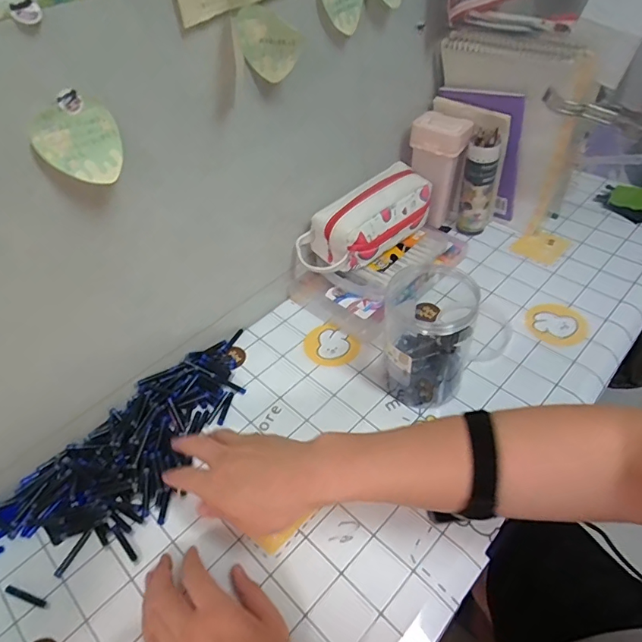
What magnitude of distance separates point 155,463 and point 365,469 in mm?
289

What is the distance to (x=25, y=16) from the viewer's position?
0.342 meters

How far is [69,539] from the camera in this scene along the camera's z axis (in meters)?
0.490

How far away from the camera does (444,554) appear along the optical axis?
1.510 ft

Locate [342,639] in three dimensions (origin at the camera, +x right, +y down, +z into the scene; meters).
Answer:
(0.019, 0.284, 0.417)

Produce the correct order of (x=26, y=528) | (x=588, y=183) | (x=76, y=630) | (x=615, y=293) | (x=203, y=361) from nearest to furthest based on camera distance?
(x=76, y=630) → (x=26, y=528) → (x=203, y=361) → (x=615, y=293) → (x=588, y=183)

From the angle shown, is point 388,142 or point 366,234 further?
point 388,142

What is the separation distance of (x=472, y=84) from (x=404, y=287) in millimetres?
340

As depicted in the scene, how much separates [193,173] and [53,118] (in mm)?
187

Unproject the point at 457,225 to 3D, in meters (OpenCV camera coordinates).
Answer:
(0.246, -0.172, 0.845)

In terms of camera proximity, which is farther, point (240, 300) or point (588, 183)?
point (588, 183)

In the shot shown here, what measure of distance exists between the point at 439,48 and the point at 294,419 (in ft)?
1.950

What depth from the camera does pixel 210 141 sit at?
0.538m

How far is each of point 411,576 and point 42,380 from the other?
0.459 m

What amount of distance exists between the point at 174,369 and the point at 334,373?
0.211 meters

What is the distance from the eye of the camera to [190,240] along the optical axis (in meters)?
0.604

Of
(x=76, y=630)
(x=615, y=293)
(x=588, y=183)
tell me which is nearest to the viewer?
(x=76, y=630)

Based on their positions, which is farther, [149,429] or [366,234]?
[366,234]

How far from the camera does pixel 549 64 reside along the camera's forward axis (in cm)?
65.0

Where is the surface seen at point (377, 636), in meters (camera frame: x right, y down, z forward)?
(0.051, 0.282, 0.418)

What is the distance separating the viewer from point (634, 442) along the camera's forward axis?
31.8 centimetres

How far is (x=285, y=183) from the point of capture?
63.6 centimetres

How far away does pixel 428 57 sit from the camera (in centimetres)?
72.3
